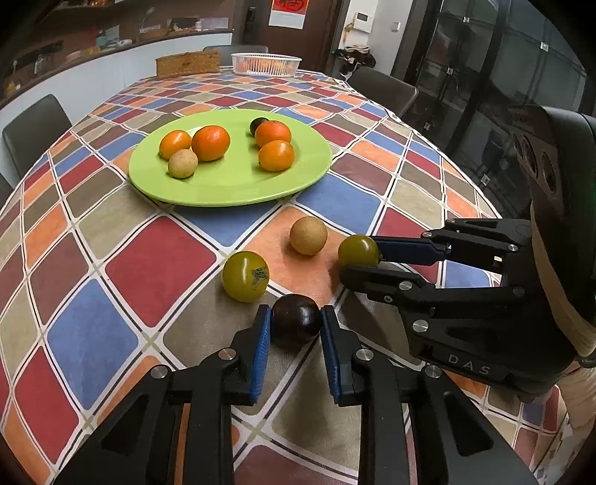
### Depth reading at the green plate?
6.9 inches

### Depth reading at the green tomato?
4.6 inches

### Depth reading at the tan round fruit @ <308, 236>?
5.8 inches

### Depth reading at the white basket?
21.3 inches

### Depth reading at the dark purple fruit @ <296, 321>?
4.3 inches

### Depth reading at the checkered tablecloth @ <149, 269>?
5.2 inches

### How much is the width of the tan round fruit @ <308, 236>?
1.0 inches

